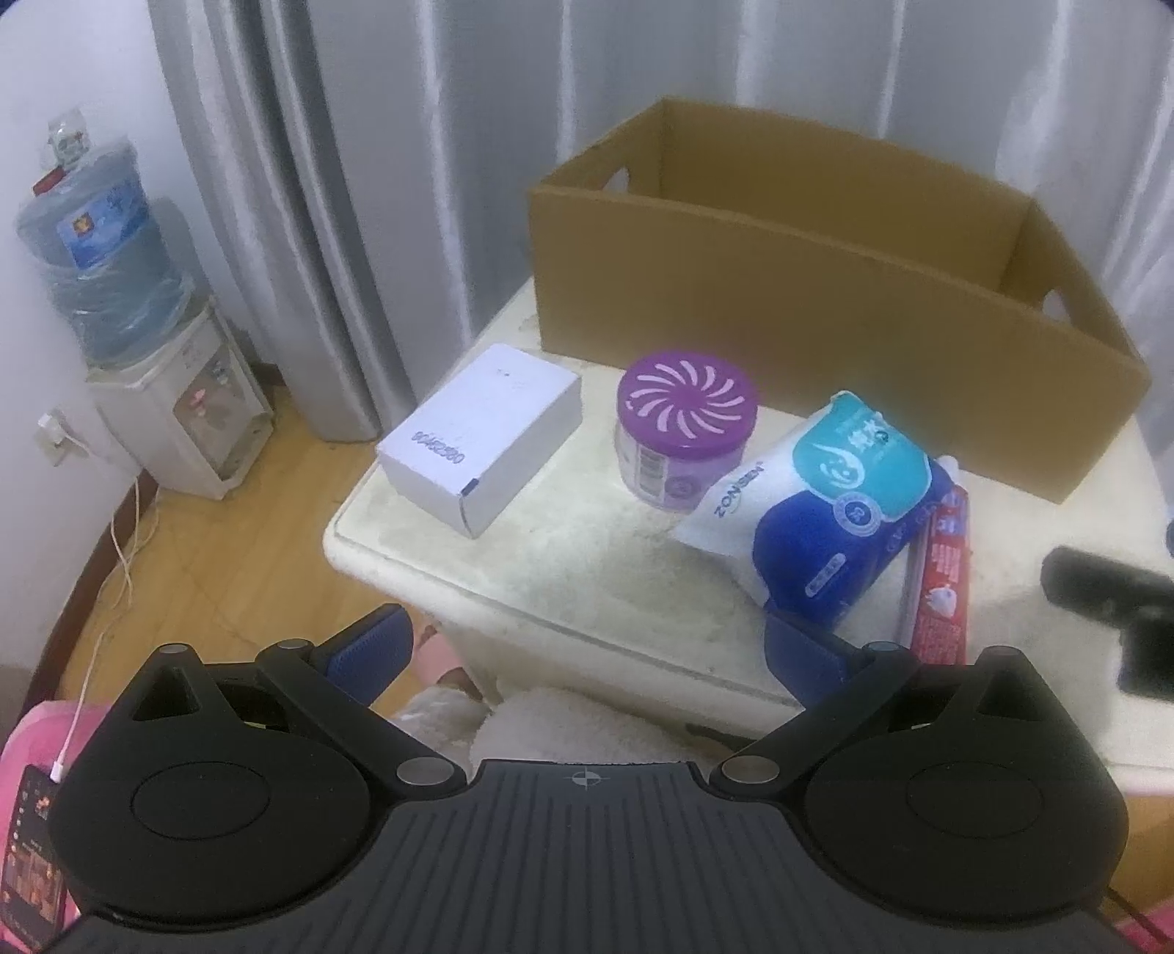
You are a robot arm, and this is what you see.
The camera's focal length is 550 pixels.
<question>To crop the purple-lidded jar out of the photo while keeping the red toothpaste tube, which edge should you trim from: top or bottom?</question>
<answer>top</answer>
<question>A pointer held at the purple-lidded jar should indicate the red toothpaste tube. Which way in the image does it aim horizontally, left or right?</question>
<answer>right</answer>
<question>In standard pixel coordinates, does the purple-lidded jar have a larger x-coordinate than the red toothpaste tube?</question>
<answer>no</answer>
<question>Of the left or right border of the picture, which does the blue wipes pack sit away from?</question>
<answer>left</answer>
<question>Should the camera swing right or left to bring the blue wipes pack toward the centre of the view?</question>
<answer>right</answer>
